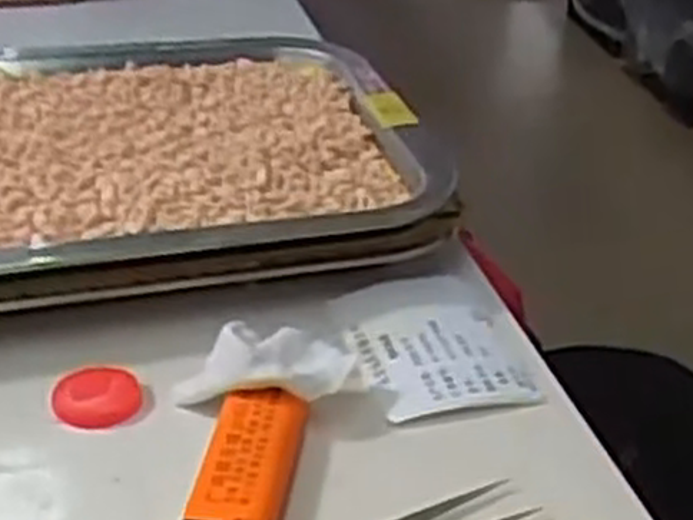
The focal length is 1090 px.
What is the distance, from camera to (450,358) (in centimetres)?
36.2

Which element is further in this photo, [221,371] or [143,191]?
[143,191]

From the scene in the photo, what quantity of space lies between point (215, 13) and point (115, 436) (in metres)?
0.430

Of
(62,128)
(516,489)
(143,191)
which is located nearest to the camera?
(516,489)

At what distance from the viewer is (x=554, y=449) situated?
0.326m

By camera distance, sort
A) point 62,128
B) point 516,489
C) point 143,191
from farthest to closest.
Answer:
point 62,128 → point 143,191 → point 516,489

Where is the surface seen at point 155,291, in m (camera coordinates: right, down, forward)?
(-0.061, 0.011, 0.374)

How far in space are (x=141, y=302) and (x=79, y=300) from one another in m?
0.019

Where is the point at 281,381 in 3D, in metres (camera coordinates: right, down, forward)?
(-0.018, 0.036, 0.327)

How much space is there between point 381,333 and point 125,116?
0.154 metres

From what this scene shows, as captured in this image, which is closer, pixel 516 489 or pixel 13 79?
pixel 516 489

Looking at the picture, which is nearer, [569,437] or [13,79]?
[569,437]

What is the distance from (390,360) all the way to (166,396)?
0.234ft

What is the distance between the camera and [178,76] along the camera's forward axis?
1.646 feet

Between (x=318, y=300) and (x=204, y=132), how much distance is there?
0.100 metres

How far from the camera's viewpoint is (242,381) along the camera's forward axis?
1.076 feet

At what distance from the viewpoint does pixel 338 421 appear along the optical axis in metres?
0.339

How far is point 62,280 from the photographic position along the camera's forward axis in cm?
36.3

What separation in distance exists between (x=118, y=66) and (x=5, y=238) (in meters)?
0.155

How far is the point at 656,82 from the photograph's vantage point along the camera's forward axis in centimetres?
277.9

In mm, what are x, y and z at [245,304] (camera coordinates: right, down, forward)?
(-33, 16, 385)

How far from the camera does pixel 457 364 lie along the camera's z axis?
35.9cm

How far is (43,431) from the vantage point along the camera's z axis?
337 mm
